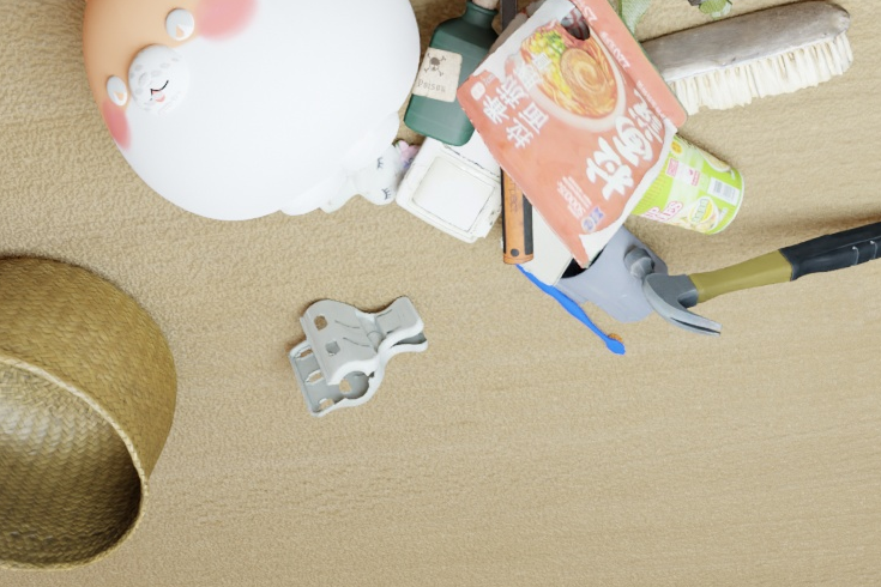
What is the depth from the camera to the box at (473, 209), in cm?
105.4
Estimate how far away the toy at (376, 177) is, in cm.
109.0
